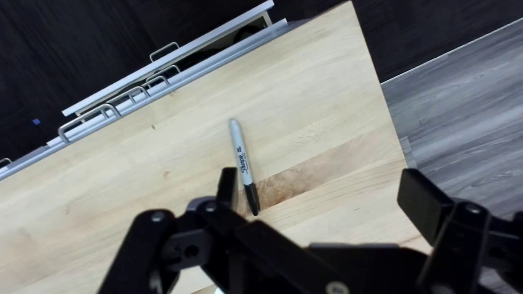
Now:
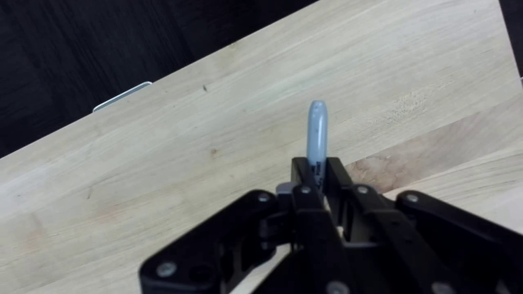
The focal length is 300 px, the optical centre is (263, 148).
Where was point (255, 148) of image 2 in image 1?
[199, 168]
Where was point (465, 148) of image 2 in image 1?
[354, 160]
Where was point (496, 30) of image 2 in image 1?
[370, 78]
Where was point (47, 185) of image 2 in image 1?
[30, 206]
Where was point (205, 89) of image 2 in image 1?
[153, 127]
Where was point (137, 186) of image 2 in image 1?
[107, 202]
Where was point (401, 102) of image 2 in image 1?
[305, 131]
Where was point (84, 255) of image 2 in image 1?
[70, 255]
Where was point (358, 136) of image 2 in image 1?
[276, 156]
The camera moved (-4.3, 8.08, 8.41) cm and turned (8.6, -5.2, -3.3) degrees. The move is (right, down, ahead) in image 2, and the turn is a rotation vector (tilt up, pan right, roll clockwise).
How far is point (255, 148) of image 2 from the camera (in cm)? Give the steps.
In image 1: (199, 168)
Lens distortion: small
Corrected for the turn = (199, 168) rotated by (-8.6, 5.2, 3.3) degrees = (224, 210)
Disparity in y = 210 − 148 = 62 px
Pixels from centre = 210 − 148 = 62 px
Depth = (focal length × move down − pixels from centre × move ahead) ÷ disparity = (300 × 8.08 − 62 × 8.41) ÷ 62 = (2424 − 521.42) ÷ 62 = 1902.58 ÷ 62 = 30.7 cm
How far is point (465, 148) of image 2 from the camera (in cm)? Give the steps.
In image 1: (354, 160)
Lens distortion: small
Corrected for the turn = (354, 160) rotated by (-8.6, 5.2, 3.3) degrees = (385, 213)
Disparity in x = 385 − 465 = -80 px
Pixels from centre = 385 − 263 = 122 px
Depth = (focal length × move right − pixels from centre × move ahead) ÷ disparity = (300 × (-4.3) − 122 × 8.41) ÷ (-80) = (-1290 − 1026.02) ÷ (-80) = -2316.02 ÷ (-80) = 29.0 cm
